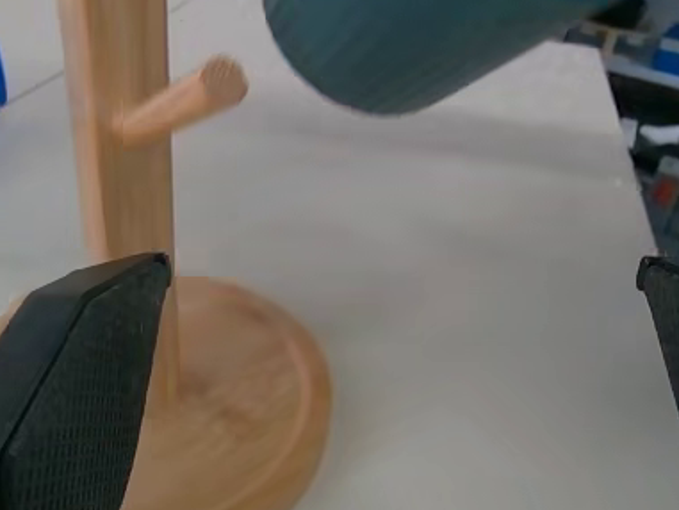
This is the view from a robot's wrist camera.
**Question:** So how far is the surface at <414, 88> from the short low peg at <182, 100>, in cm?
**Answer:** 6 centimeters

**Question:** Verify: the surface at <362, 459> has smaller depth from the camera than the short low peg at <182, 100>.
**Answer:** no

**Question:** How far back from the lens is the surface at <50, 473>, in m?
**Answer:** 0.07 meters

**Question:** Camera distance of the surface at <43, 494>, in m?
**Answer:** 0.07 meters

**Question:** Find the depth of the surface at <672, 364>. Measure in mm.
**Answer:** 94 millimeters

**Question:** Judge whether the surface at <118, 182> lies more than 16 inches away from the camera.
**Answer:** no

